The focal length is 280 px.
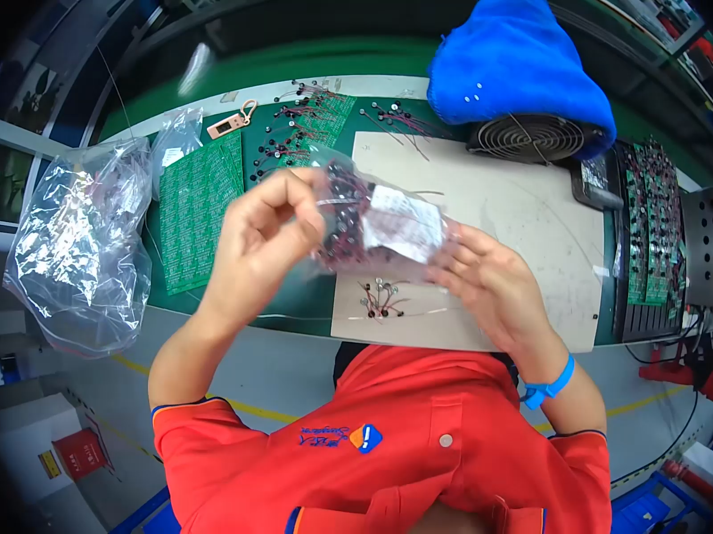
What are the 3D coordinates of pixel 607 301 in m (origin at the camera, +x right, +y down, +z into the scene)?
(0.338, 0.043, 0.252)

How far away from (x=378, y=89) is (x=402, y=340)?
308mm

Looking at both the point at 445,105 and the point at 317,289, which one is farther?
the point at 317,289

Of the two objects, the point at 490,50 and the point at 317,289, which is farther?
the point at 317,289

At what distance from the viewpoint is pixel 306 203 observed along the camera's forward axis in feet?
0.550

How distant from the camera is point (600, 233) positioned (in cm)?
25.6

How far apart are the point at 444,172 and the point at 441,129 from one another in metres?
0.057

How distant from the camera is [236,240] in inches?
5.81

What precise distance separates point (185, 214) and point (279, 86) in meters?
0.219

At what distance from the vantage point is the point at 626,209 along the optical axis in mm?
239

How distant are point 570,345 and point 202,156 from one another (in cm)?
54.8

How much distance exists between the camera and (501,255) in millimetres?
205

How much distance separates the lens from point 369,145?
11.56 inches

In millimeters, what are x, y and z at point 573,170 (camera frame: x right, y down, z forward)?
(279, -129, 257)

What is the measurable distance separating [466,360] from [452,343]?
0.307 ft

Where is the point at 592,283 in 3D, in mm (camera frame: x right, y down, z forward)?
(303, 19, 256)

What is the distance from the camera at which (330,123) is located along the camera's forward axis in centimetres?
30.1

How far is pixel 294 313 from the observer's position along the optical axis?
0.316 m

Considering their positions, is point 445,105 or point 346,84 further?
point 346,84

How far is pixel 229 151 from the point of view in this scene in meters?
0.307

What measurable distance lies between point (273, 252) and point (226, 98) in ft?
1.156
